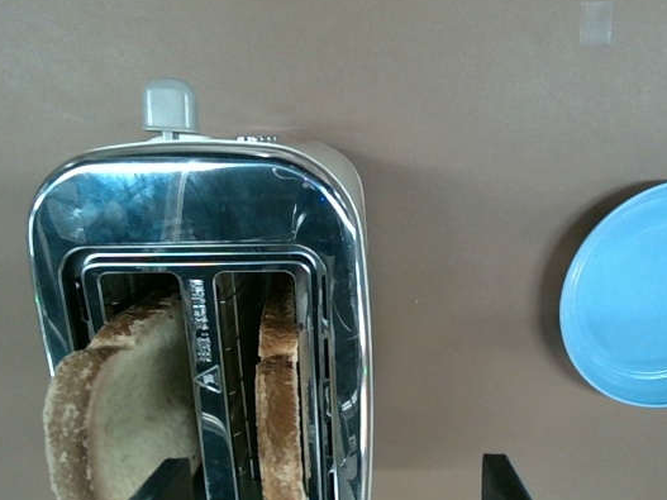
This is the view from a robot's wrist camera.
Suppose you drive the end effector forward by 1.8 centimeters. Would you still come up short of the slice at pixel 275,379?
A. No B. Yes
B
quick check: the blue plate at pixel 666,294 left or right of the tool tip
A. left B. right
B
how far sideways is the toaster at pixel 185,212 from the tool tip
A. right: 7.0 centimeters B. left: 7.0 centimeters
B
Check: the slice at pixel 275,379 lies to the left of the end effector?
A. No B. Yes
B
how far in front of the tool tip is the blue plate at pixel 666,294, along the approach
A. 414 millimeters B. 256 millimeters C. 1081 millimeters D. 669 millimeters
B
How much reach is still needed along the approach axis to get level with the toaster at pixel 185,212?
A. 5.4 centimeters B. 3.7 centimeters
A
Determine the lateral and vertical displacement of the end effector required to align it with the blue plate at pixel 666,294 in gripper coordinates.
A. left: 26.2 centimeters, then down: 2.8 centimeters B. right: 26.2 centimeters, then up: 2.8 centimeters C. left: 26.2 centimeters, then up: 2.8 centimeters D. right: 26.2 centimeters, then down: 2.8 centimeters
B
